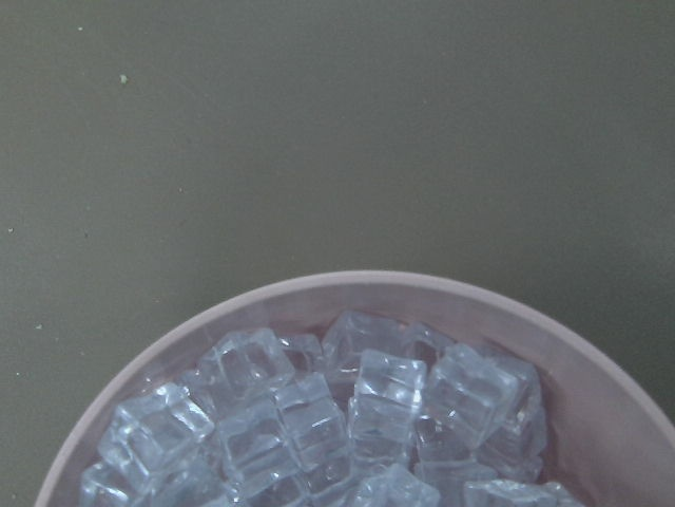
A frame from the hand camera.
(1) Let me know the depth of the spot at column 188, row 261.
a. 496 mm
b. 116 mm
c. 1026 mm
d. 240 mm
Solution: d.
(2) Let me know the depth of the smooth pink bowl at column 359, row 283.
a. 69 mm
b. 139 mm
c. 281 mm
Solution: b.
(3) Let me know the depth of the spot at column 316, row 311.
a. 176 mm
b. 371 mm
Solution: a.
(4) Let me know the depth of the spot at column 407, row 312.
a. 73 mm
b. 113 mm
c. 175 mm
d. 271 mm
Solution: c.
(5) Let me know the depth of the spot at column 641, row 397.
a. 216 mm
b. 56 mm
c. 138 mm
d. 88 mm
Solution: c.
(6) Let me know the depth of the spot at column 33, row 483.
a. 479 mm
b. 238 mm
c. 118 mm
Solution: b.
